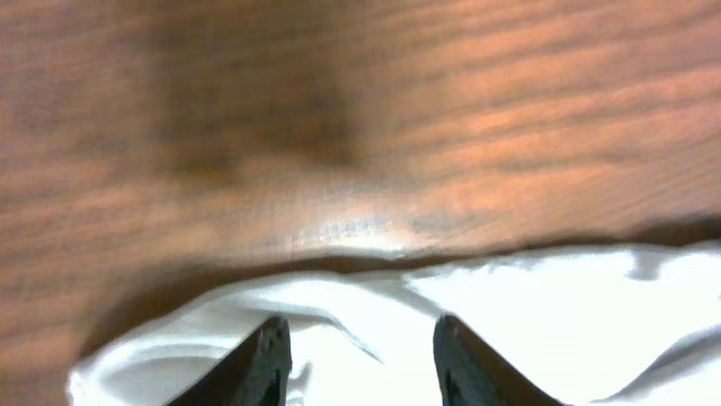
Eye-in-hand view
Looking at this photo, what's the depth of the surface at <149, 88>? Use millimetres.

124mm

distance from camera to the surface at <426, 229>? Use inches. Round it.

6in

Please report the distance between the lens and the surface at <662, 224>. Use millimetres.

173mm

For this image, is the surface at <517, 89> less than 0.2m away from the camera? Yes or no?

yes

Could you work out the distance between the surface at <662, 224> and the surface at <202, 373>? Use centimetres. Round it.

22cm

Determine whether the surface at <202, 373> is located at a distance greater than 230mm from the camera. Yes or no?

no

